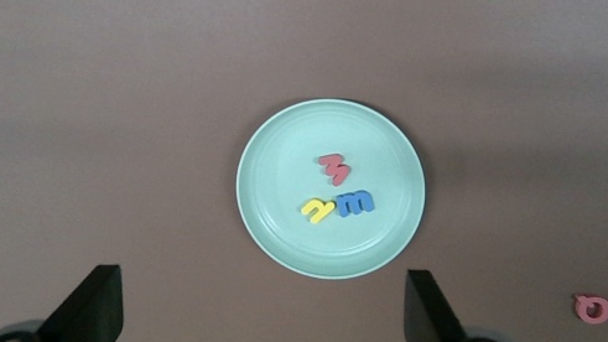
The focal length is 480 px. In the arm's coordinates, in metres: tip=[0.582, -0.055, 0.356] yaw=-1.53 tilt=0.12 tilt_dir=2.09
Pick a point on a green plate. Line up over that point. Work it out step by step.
Green plate: at (281, 175)
Going straight down, the gripper lands at: (321, 122)
Offset right in the image ≈ -0.046 m
Offset up in the image ≈ -0.061 m
Image right, in the arm's axes = (cos(yaw), sin(yaw)) = (cos(-1.53), sin(-1.53)) = (0.041, -0.999)
Image up, in the arm's axes = (-sin(yaw), cos(yaw)) = (0.999, 0.041)
Move = offset right × image right + offset up × image up = -0.046 × (0.041, -0.999) + (-0.061) × (0.999, 0.041) = (-0.063, 0.043) m
Target = tip + move = (0.582, -0.055) + (-0.063, 0.043) = (0.519, -0.012) m
Length of the move = √((-0.063)² + 0.043²) = 0.076 m
Lined up already (within 0.02 m)? 0.076 ≥ 0.02, so no
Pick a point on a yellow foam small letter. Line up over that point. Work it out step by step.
Yellow foam small letter: at (322, 208)
Going straight down, the gripper lands at: (321, 122)
Offset right in the image ≈ 0.000 m
Offset up in the image ≈ -0.097 m
Image right, in the arm's axes = (cos(yaw), sin(yaw)) = (cos(-1.53), sin(-1.53)) = (0.041, -0.999)
Image up, in the arm's axes = (-sin(yaw), cos(yaw)) = (0.999, 0.041)
Move = offset right × image right + offset up × image up = 0.000 × (0.041, -0.999) + (-0.097) × (0.999, 0.041) = (-0.097, -0.004) m
Target = tip + move = (0.582, -0.055) + (-0.097, -0.004) = (0.485, -0.059) m
Length of the move = √((-0.097)² + (-0.004)²) = 0.097 m
Lined up already (within 0.02 m)? 0.097 ≥ 0.02, so no
